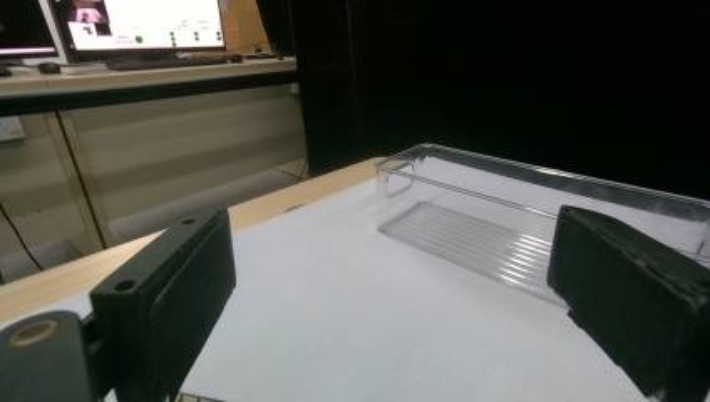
What's the z-distance of the spot at (x=648, y=258) from the camera (feet)?
0.2
i need the depth for the spot at (x=337, y=89)
Give it in feet.
4.6
Quick one: the spot at (x=208, y=84) nearer the lens than the spot at (x=171, y=67)? (yes/no)
yes
Between the spot at (x=223, y=185) and the spot at (x=401, y=59), which is at greater depth?
spot at (x=223, y=185)
camera to the spot at (x=169, y=46) distance pls
Give it in feet.
5.0
Distance of the spot at (x=169, y=46) relative to the spot at (x=337, y=89) (feet)?
2.5
